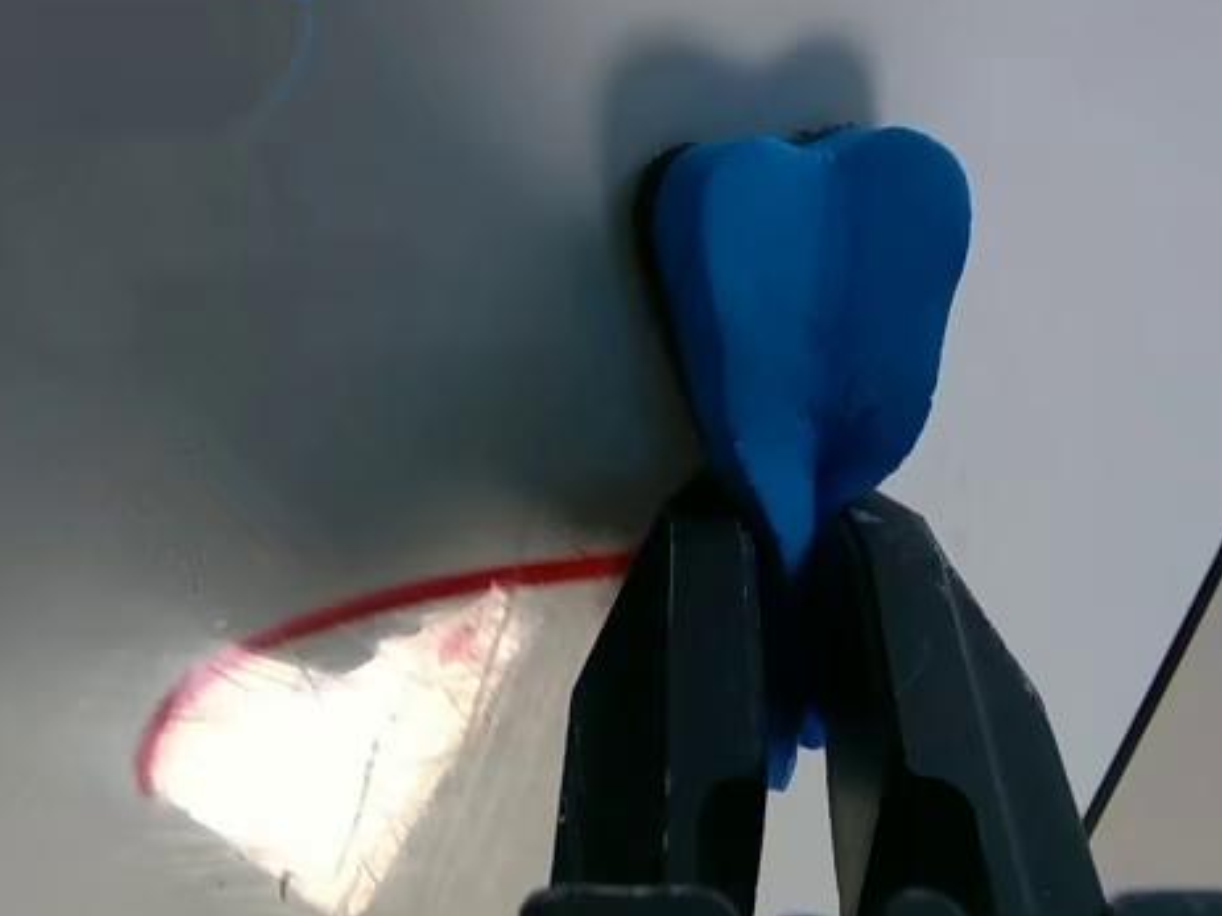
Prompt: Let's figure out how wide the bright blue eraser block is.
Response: 3.0 cm

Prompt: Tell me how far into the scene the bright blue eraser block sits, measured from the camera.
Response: 11.1 cm

